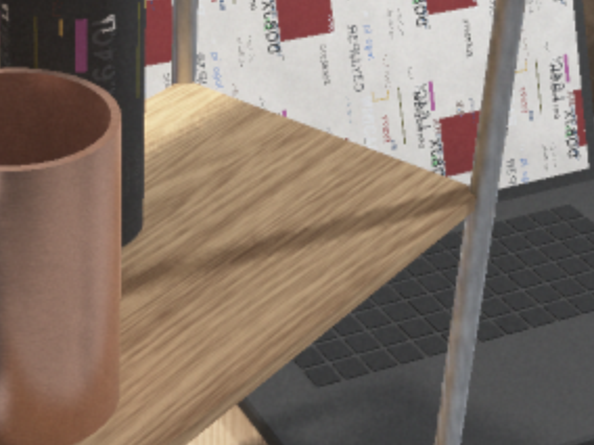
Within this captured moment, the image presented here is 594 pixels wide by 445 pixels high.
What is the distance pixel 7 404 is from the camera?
466 millimetres

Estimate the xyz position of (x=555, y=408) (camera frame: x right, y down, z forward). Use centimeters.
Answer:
(14.7, 10.6, 89.3)

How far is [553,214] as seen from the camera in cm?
107.7

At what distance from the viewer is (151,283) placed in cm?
56.4

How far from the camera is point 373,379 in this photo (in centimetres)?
90.4

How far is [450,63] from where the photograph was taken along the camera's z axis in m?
1.053

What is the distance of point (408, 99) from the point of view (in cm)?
104.1

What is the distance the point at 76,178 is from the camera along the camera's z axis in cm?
43.4

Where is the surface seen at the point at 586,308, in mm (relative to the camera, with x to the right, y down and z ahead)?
(181, 53, 980)

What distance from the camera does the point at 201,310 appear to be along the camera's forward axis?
551mm

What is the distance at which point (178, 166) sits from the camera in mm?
639
